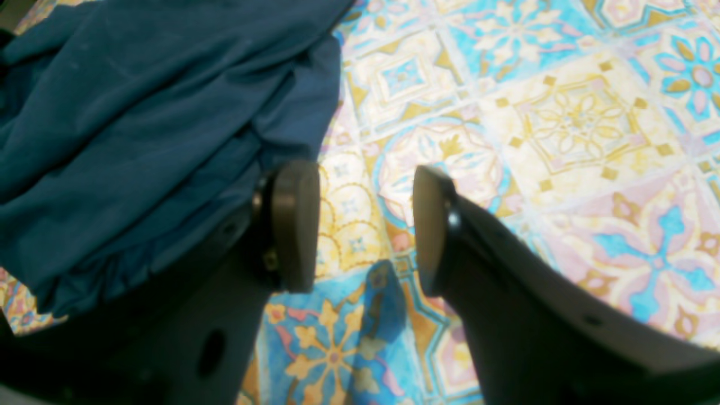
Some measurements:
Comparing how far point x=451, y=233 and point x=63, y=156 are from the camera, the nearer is point x=451, y=233.
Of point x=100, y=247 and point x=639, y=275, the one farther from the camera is point x=100, y=247.
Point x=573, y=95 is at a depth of 7.9 in.
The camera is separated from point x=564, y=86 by 8.0 in.
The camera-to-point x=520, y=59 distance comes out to 8.6 in.
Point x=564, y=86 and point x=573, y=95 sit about 0.3 in from each other.
